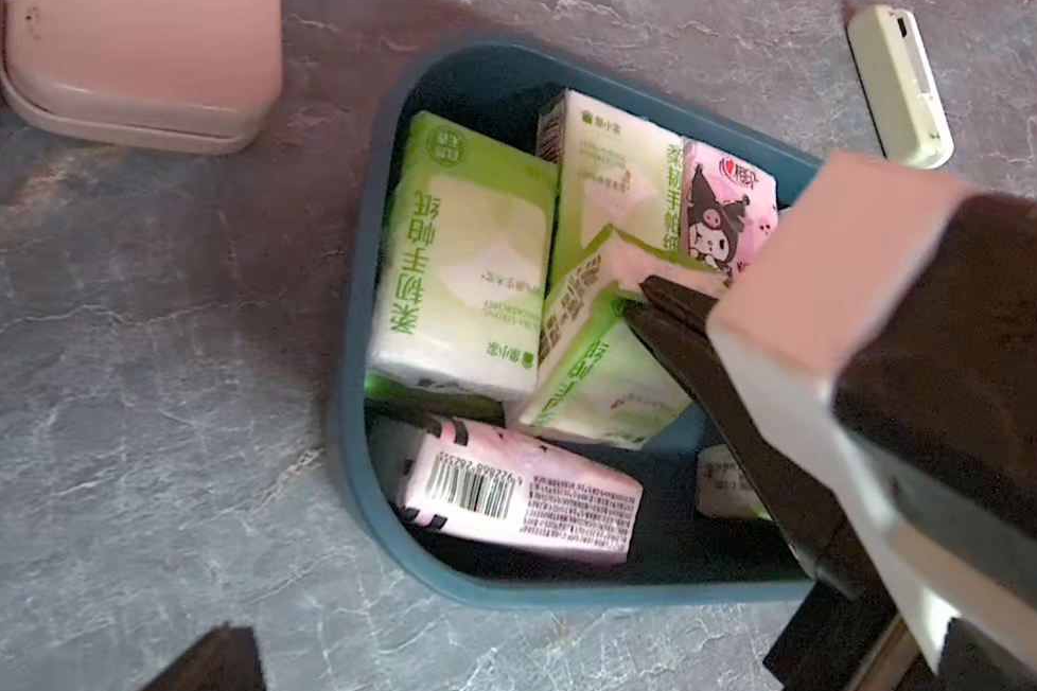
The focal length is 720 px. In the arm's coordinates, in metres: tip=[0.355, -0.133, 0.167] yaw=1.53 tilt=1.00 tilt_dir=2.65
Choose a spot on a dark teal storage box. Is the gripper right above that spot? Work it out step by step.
Dark teal storage box: at (486, 83)
Going straight down, the gripper lands at: (309, 609)
Gap right in the image ≈ 0.021 m
Gap up in the image ≈ 0.151 m
Image right, in the arm's axes = (cos(yaw), sin(yaw)) = (cos(1.53), sin(1.53)) = (0.041, 0.999)
Image up, in the arm's axes = (-sin(yaw), cos(yaw)) = (-0.999, 0.041)
Move = gap right · image right + gap up · image up = 0.021 · (0.041, 0.999) + 0.151 · (-0.999, 0.041) = (-0.150, 0.027) m
New position = tip + move = (0.355, -0.133) + (-0.150, 0.027) = (0.205, -0.106) m
Distance to move = √((-0.150)² + 0.027²) = 0.152 m
Lined up (within 0.02 m)? 0.152 ≥ 0.02, so no
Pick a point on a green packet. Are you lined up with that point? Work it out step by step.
Green packet: at (472, 201)
Going straight down, the gripper lands at: (309, 609)
Gap right in the image ≈ 0.017 m
Gap up in the image ≈ 0.107 m
Image right, in the arm's axes = (cos(yaw), sin(yaw)) = (cos(1.53), sin(1.53)) = (0.041, 0.999)
Image up, in the arm's axes = (-sin(yaw), cos(yaw)) = (-0.999, 0.041)
Move = gap right · image right + gap up · image up = 0.017 · (0.041, 0.999) + 0.107 · (-0.999, 0.041) = (-0.106, 0.021) m
New position = tip + move = (0.355, -0.133) + (-0.106, 0.021) = (0.249, -0.112) m
Distance to move = √((-0.106)² + 0.021²) = 0.108 m
Lined up (within 0.02 m)? 0.108 ≥ 0.02, so no
